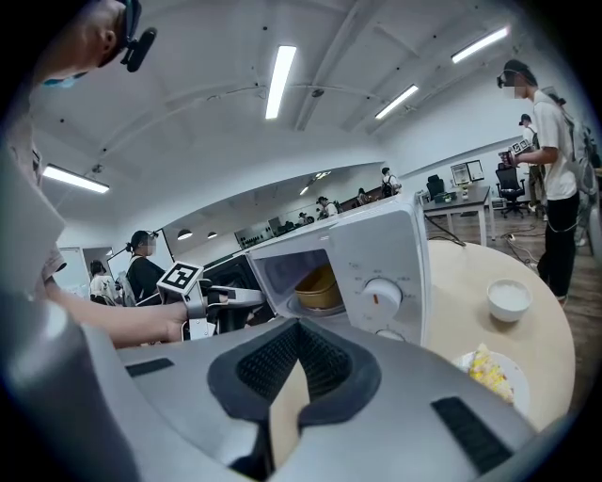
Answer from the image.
Say the depth of the control panel @ column 376, row 281. (in m) Return JSON. Answer: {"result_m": 0.13}
Depth of pixel column 182, row 197 from the viewer? (in m) Return JSON. Answer: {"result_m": 2.26}
Q: distance between pixel column 229, row 130 and the control panel @ column 376, row 281? (in m) Return JSON. Answer: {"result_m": 3.61}
Does pixel column 315, row 174 appear closer to the camera than pixel column 229, row 130 in this picture? Return JSON. Answer: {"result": false}
Which of these two is further from the camera: pixel column 345, row 200, pixel column 228, row 184? Return JSON. Answer: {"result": "pixel column 345, row 200"}
